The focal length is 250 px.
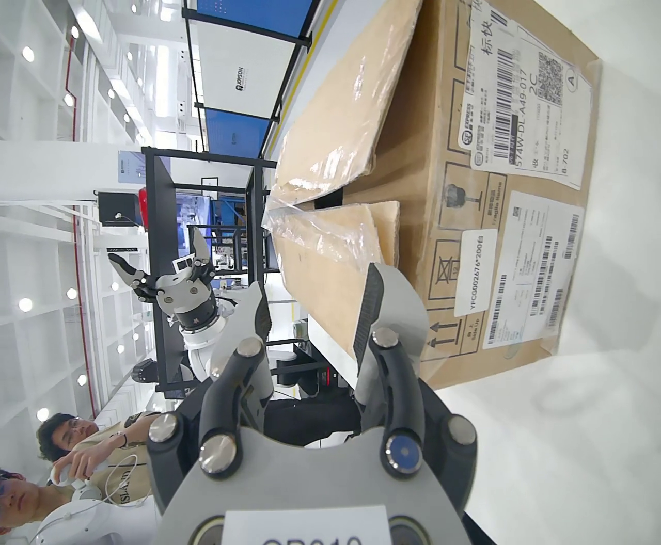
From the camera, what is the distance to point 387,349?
0.078 metres

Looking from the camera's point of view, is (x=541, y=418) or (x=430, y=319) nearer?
(x=430, y=319)

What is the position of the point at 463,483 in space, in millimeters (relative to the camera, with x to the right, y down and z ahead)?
(35, 52, 60)

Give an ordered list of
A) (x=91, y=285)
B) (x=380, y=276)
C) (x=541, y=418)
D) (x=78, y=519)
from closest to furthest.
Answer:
(x=380, y=276) < (x=541, y=418) < (x=78, y=519) < (x=91, y=285)

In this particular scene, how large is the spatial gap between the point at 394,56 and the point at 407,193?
68 mm

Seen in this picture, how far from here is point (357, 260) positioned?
162 millimetres

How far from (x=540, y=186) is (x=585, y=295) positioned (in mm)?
103

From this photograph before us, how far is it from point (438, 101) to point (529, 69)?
0.234 feet

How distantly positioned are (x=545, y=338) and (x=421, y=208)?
0.161 m

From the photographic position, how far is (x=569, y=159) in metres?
0.153

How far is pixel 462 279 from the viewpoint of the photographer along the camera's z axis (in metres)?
0.140

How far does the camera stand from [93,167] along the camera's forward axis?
2.929 meters

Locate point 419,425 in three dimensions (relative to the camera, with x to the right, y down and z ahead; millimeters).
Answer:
(24, 38, 62)

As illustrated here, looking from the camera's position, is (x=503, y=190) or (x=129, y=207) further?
(x=129, y=207)

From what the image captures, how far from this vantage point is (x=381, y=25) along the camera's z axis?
0.436 ft

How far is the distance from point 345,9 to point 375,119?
7.753 ft

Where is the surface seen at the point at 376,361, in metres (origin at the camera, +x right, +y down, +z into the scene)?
(0.017, 0.028, 0.080)

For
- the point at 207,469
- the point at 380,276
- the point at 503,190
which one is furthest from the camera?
the point at 503,190

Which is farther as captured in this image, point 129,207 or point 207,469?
point 129,207

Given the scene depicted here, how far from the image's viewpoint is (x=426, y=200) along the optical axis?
123mm

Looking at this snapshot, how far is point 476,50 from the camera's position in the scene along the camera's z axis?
0.111 metres

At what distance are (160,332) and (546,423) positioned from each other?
887mm

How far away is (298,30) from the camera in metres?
2.086
